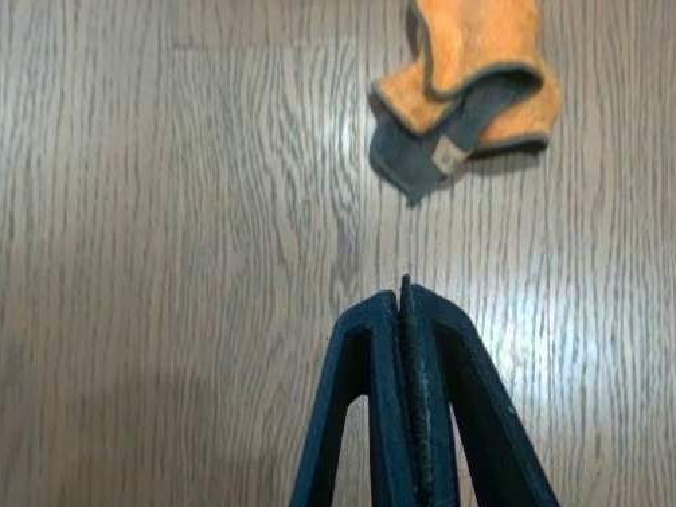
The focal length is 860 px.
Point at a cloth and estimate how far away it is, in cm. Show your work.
Location: (468, 104)
Endpoints: (372, 86), (539, 17)
Span in the image = √((539 - 372)² + (86 - 17)²) = 181 px
Physical span ≈ 11.4 cm
Distance = focal length · physical span / span in the image = 860 · 11.4 / 181 = 54.2 cm
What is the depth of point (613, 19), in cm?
59.6
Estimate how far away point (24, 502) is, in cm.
59.3
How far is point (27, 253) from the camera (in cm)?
59.9
